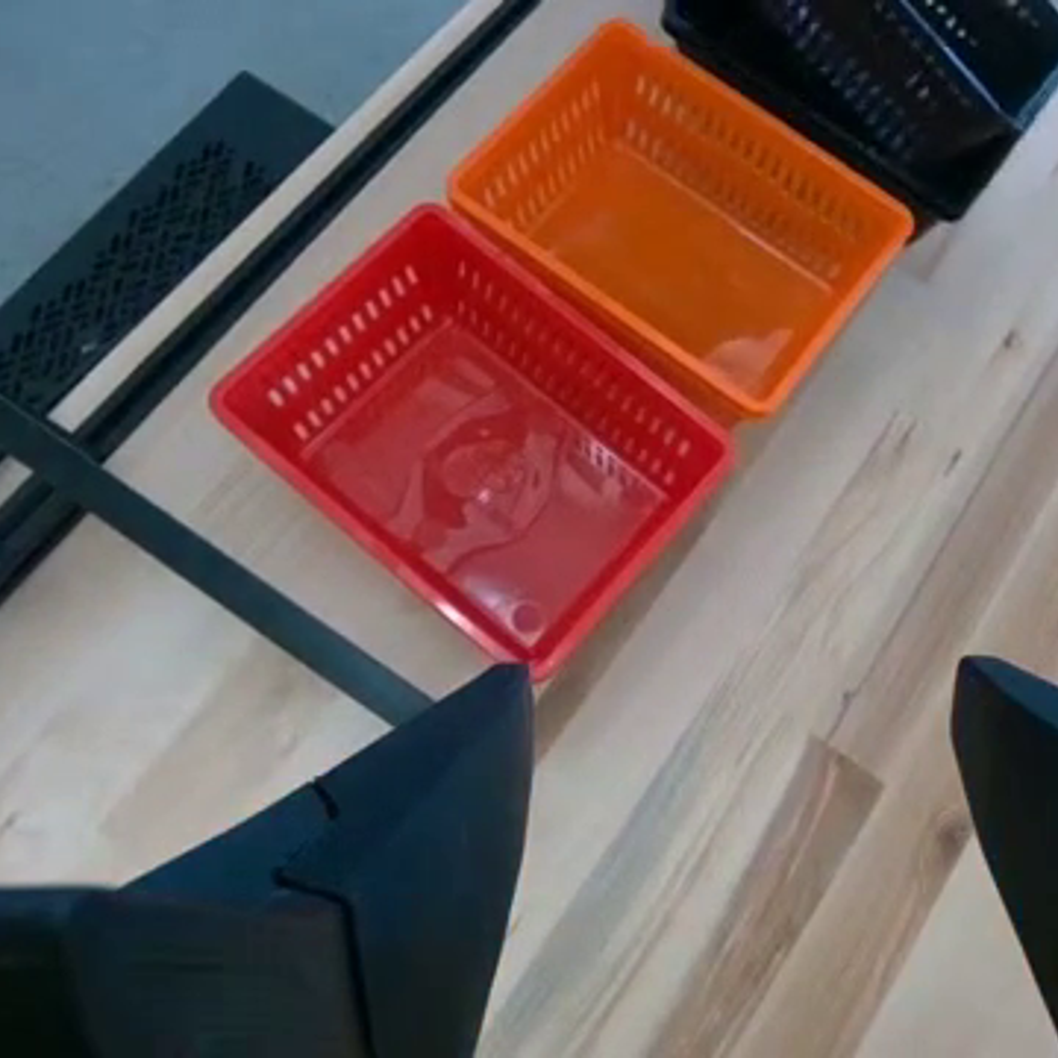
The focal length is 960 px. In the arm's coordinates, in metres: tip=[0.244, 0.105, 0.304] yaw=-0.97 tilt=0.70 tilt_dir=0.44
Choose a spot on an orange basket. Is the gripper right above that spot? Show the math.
Orange basket: pixel (683, 216)
Spot straight below the gripper: (584, 827)
Offset right in the picture ≈ 0.034 m
Offset up in the picture ≈ 0.266 m
Picture right, in the arm's axes = (cos(yaw), sin(yaw)) = (cos(-0.97), sin(-0.97)) = (0.565, -0.825)
Picture up, in the arm's axes = (-sin(yaw), cos(yaw)) = (0.825, 0.565)
Move = offset right · picture right + offset up · picture up = 0.034 · (0.565, -0.825) + 0.266 · (0.825, 0.565) = (0.239, 0.122) m
Target = tip + move = (0.244, 0.105) + (0.239, 0.122) = (0.483, 0.227) m
Distance to move = √(0.239² + 0.122²) = 0.268 m
Lined up (within 0.02 m)? 0.268 ≥ 0.02, so no
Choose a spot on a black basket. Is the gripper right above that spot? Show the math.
Black basket: pixel (912, 83)
Spot straight below the gripper: (584, 827)
Offset right in the picture ≈ 0.110 m
Offset up in the picture ≈ 0.269 m
Picture right, in the arm's axes = (cos(yaw), sin(yaw)) = (cos(-0.97), sin(-0.97)) = (0.565, -0.825)
Picture up, in the arm's axes = (-sin(yaw), cos(yaw)) = (0.825, 0.565)
Move = offset right · picture right + offset up · picture up = 0.110 · (0.565, -0.825) + 0.269 · (0.825, 0.565) = (0.284, 0.061) m
Target = tip + move = (0.244, 0.105) + (0.284, 0.061) = (0.528, 0.166) m
Distance to move = √(0.284² + 0.061²) = 0.290 m
Lined up (within 0.02 m)? 0.290 ≥ 0.02, so no
